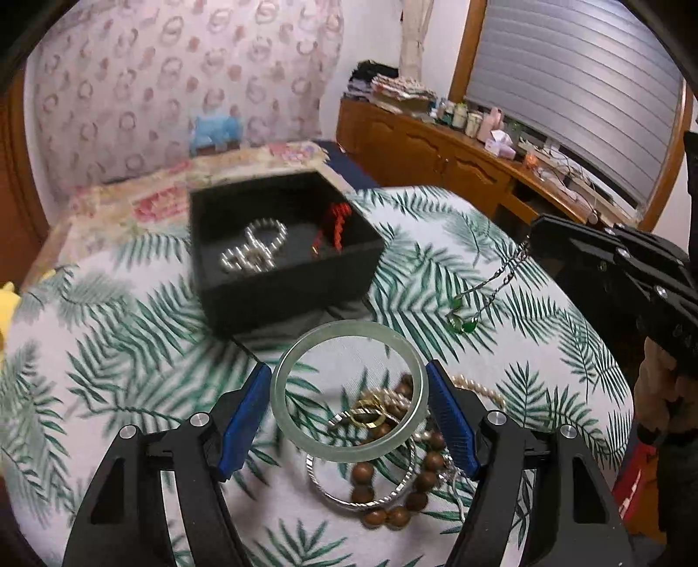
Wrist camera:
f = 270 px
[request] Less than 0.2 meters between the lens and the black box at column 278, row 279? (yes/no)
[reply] Yes
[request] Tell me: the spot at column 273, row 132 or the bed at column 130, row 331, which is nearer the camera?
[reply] The bed at column 130, row 331
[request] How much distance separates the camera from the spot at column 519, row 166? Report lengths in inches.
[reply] 41.0 inches
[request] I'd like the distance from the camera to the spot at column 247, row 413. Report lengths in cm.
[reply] 8.3 centimeters
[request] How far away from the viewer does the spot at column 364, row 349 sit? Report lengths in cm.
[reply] 19.2 centimeters
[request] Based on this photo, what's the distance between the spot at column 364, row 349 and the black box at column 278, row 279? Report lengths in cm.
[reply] 7.9 centimeters
